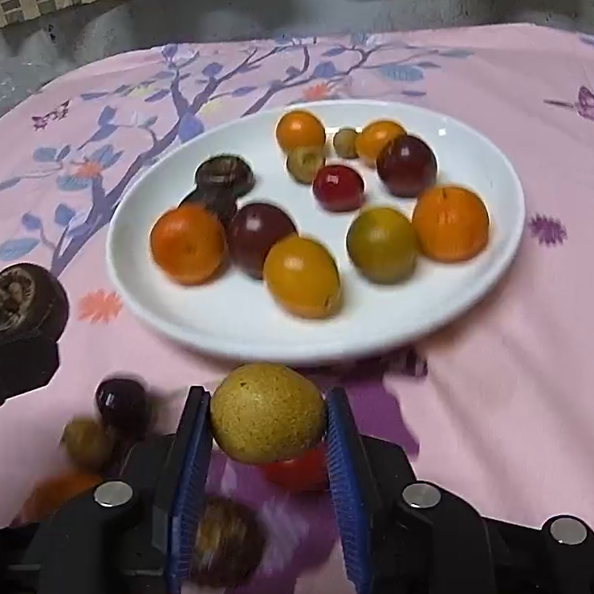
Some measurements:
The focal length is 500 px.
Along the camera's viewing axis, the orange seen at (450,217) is 0.249 metres out.
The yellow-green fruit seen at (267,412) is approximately 0.026 metres in width.
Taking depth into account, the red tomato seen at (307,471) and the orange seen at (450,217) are 0.150 metres apart.
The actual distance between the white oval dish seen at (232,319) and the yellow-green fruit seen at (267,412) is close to 0.162 metres.
